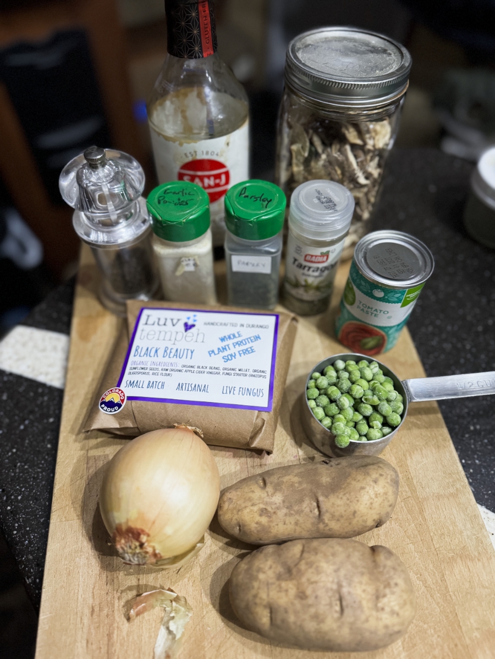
### Need to know how long the russet potato at 324,595 is before moving on. Reply in plain English.
10.6cm, roughly.

### Need to know how long the pepper grinder is before moving on. Reply in plain English.
Somewhere around 12.7cm.

### How wide must the gripper open to fit around the pepper grinder? Reply in plain English.
Looks like 5.5cm.

